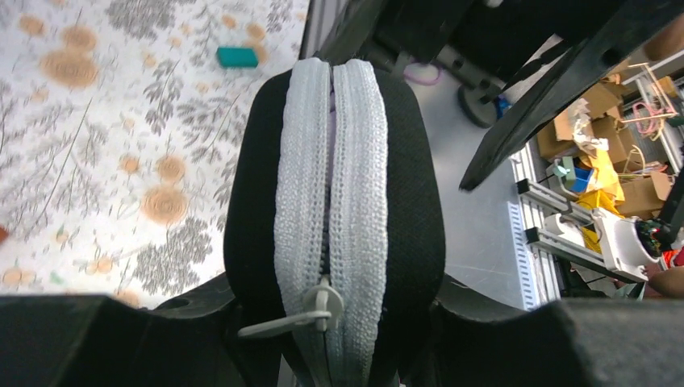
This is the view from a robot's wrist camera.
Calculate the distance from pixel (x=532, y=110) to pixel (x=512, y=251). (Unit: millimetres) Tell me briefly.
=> My estimate is 568 mm.
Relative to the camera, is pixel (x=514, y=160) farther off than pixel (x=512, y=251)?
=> Yes
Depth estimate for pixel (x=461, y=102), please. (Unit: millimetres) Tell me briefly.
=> It's roughly 735 mm from the lens.
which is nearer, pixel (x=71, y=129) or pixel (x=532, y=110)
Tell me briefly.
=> Pixel (x=532, y=110) is closer.
